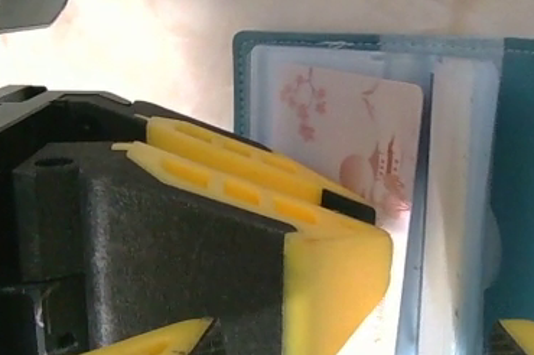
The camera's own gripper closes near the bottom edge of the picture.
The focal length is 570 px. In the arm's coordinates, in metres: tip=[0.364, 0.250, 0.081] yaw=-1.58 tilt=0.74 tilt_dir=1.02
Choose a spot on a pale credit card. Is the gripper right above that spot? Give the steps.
Pale credit card: pixel (348, 126)
Going straight down, the gripper lands at: (518, 248)
Gap right in the image: about -0.047 m
Gap up in the image: about 0.031 m
Image right, in the arm's axes = (cos(yaw), sin(yaw)) = (cos(-1.58), sin(-1.58)) = (-0.009, -1.000)
Image up, in the arm's axes = (-sin(yaw), cos(yaw)) = (1.000, -0.009)
Move = gap right * image right + gap up * image up = -0.047 * (-0.009, -1.000) + 0.031 * (1.000, -0.009) = (0.031, 0.047) m
Target = tip + move = (0.364, 0.250) + (0.031, 0.047) = (0.395, 0.297) m
Length of the move = sqrt(0.031^2 + 0.047^2) = 0.056 m
Lined up (within 0.02 m)? 0.056 >= 0.02, so no
